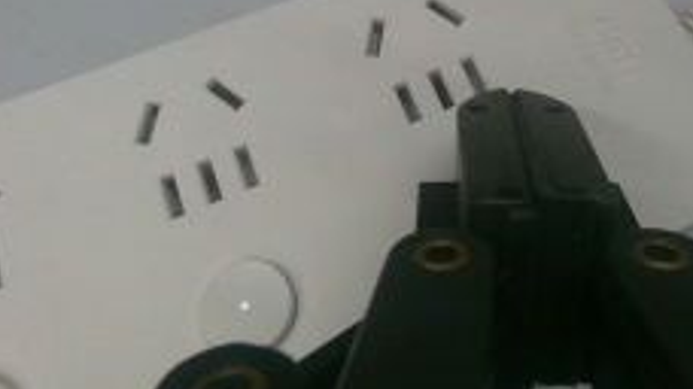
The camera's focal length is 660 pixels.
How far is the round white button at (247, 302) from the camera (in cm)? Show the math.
Actual size ≈ 1.6 cm
Opposite edges: (199, 302), (296, 302)
Size in pixels = 296 − 199 = 97 px
Distance = focal length × actual size ÷ size in pixels = 660 × 1.6 ÷ 97 = 10.9 cm
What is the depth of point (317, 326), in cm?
10.5
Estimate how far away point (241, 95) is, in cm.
12.1
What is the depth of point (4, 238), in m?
0.110
